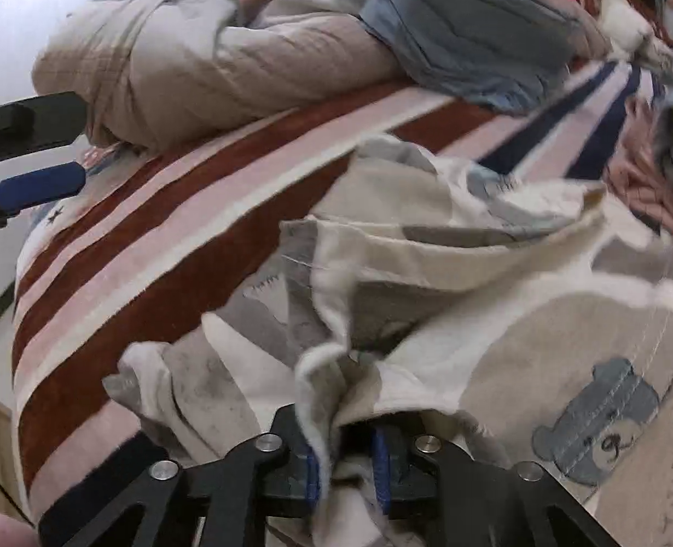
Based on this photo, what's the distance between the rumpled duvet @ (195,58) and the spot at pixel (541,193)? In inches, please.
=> roughly 14.8 in
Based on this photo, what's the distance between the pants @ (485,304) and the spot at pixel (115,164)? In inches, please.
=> roughly 24.5 in
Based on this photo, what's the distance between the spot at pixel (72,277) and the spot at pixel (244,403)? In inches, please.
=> roughly 11.0 in
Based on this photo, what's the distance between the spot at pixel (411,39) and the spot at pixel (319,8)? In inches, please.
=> roughly 6.5 in
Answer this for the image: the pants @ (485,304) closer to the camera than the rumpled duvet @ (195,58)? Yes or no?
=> Yes
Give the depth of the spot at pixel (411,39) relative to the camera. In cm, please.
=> Somewhere near 35.4 cm.
